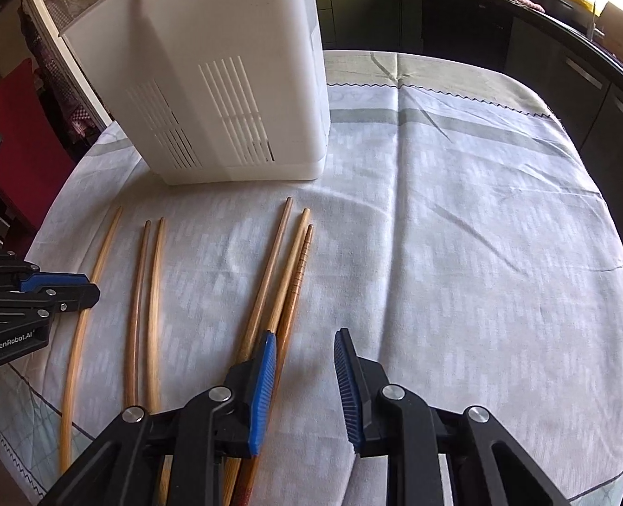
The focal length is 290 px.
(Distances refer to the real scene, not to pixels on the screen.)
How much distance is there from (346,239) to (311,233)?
0.021 m

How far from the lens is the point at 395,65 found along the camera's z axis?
10.85 inches

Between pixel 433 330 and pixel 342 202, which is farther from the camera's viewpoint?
pixel 342 202

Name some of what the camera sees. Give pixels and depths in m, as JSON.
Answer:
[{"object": "single chopstick", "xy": [102, 256], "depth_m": 0.185}, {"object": "table", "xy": [466, 267], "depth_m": 0.144}, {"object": "white slotted utensil holder", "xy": [220, 91], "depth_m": 0.127}]

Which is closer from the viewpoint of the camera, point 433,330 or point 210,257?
point 433,330

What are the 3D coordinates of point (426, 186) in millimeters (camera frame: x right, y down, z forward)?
(76, -45, 176)

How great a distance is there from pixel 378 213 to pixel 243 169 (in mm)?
94

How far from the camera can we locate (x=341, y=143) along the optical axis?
20.5 centimetres

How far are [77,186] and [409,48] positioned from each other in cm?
168.9

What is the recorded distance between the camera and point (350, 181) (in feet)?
0.605

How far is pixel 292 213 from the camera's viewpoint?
177 millimetres

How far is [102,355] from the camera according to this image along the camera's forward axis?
0.471 ft

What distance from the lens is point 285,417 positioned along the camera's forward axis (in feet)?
0.389

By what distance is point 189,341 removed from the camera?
0.471ft

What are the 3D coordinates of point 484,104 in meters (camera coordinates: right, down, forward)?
(0.178, -0.155, 0.225)

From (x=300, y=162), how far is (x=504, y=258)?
139 millimetres

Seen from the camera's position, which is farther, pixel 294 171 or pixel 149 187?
pixel 149 187

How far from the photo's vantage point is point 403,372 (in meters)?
0.122
